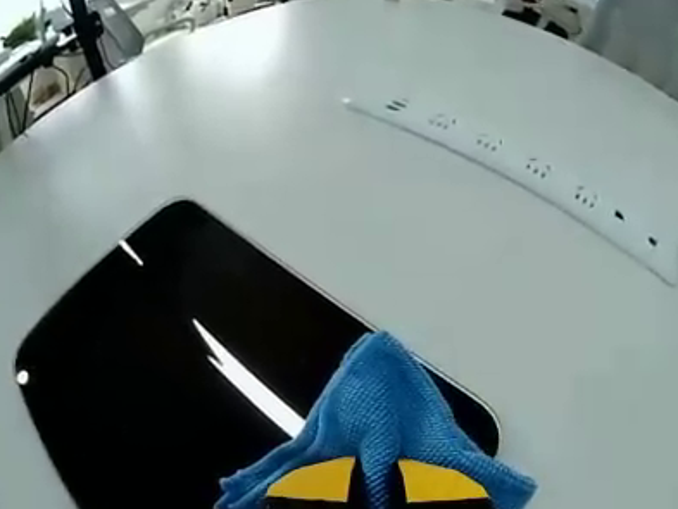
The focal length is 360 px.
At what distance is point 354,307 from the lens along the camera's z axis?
171mm

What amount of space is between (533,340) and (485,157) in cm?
14.8

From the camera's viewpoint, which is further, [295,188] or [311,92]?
[311,92]

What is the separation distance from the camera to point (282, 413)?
0.445 ft

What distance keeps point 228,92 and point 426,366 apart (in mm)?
325

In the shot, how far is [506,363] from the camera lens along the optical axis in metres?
0.150

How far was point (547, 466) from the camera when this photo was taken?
0.384 ft

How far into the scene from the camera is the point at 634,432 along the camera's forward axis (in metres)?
0.119

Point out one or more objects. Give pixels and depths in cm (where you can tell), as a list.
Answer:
- blue cloth [382, 413]: 11.3 cm
- long white strip [516, 169]: 24.1 cm
- dark rectangular mirror [157, 395]

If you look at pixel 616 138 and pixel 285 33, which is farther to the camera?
pixel 285 33

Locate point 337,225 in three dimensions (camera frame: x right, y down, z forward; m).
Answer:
(-0.001, -0.017, 0.207)

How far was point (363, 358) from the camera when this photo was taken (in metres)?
0.128

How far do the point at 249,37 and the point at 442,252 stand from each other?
18.78 inches

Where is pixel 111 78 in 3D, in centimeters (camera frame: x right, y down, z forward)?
(-36.0, -29.1, 44.8)

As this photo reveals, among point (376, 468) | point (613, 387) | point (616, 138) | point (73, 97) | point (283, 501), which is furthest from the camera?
point (73, 97)

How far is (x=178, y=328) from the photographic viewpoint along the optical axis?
16.2 cm

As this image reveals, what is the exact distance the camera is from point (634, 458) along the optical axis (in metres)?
0.111

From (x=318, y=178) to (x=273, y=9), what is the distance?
0.599 metres
